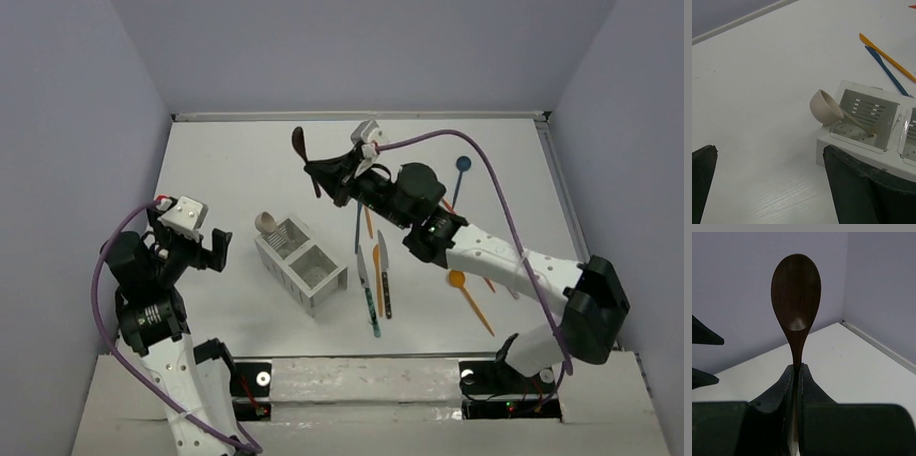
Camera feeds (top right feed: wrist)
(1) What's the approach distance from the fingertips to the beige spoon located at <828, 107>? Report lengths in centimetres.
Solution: 9.0
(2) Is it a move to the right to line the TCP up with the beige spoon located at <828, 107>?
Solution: Yep.
